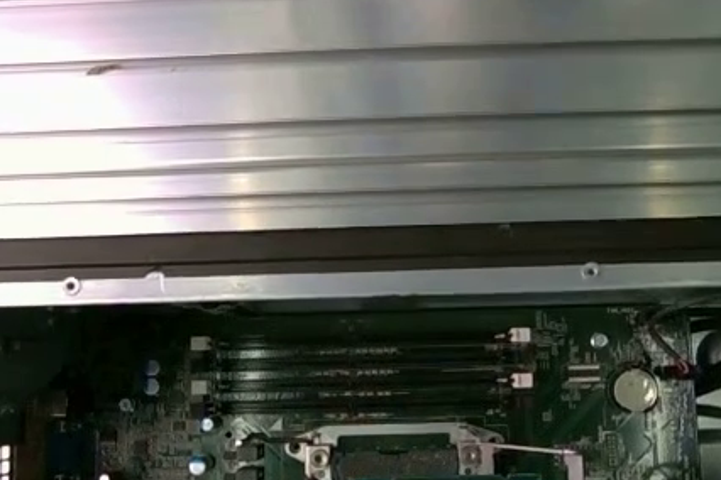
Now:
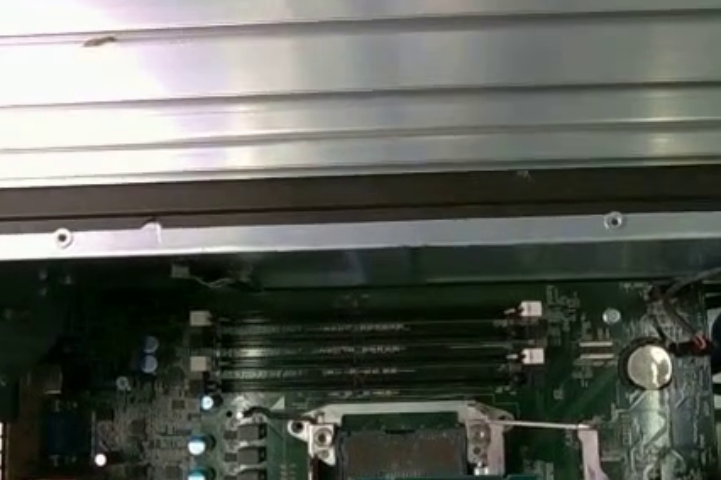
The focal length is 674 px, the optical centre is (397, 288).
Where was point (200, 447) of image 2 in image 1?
[201, 467]
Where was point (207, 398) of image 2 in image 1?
[207, 419]
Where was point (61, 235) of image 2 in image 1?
[70, 284]
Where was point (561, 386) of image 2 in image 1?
[549, 408]
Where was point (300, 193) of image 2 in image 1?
[294, 244]
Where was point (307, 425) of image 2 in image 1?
[304, 446]
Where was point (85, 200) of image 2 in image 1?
[92, 250]
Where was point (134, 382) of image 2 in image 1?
[137, 404]
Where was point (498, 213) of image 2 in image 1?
[481, 263]
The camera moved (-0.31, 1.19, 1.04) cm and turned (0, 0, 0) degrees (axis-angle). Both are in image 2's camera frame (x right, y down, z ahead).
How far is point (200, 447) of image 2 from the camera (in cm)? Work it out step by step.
In image 1: (201, 467)
Lens distortion: small
Without the rotation = (201, 467) rotated by (0, 0, 0) degrees = (201, 467)
Shift in y = 467 - 447 = 20 px
Pixels from centre = 467 - 288 = 179 px
Depth = (focal length · move down - pixels from centre · move ahead) / shift = (674 · 1.19 - 179 · 1.04) / 20 = (802.06 - 186.16) / 20 = 615.9 / 20 = 30.8 cm
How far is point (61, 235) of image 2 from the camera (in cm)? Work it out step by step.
In image 1: (70, 284)
Lens distortion: small
Without the rotation = (70, 284) rotated by (0, 0, 0) degrees = (70, 284)
Shift in y = 284 - 235 = 49 px
Pixels from centre = 284 - 288 = -4 px
Depth = (focal length · move down - pixels from centre · move ahead) / shift = (674 · 1.19 - (-4) · 1.04) / 49 = (802.06 - (-4.16)) / 49 = 806.22 / 49 = 16.5 cm
